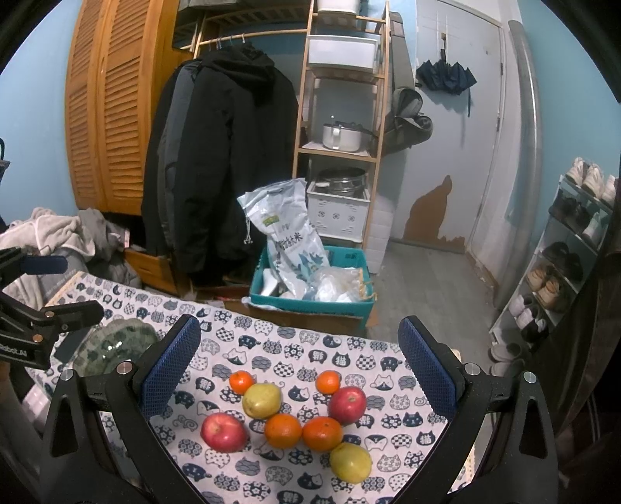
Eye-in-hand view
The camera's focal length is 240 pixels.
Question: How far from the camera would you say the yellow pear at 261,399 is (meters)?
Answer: about 0.326 m

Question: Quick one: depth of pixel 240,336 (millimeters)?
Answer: about 495 mm

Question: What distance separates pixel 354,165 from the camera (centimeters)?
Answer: about 102.9 cm

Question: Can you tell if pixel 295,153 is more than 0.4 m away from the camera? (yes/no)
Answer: yes

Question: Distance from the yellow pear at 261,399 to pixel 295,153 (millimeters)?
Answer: about 745 mm

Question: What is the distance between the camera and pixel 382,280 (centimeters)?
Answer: about 133.0 cm

